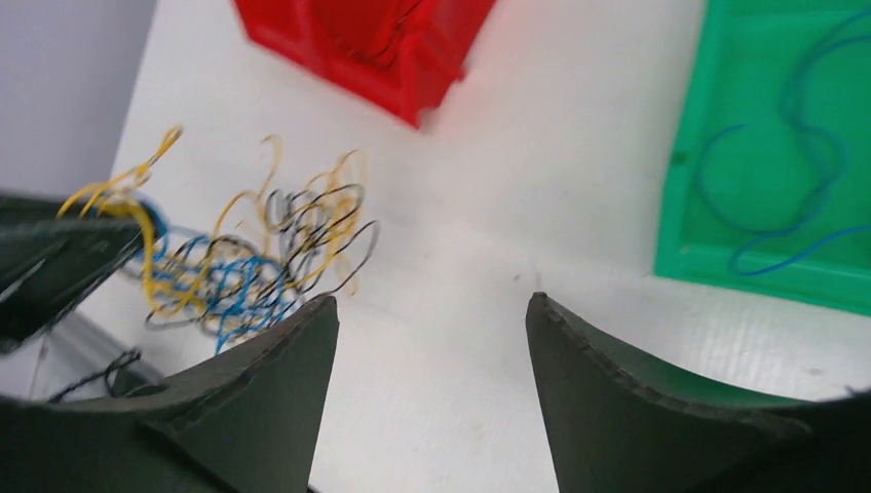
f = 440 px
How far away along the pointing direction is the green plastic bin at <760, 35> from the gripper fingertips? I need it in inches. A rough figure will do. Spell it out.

Seven inches.

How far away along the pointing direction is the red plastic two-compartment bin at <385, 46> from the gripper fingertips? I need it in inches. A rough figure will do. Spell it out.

Twelve inches.

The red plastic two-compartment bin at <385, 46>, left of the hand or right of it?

Left.

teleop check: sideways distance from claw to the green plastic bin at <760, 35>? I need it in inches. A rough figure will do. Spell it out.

Right eight inches.

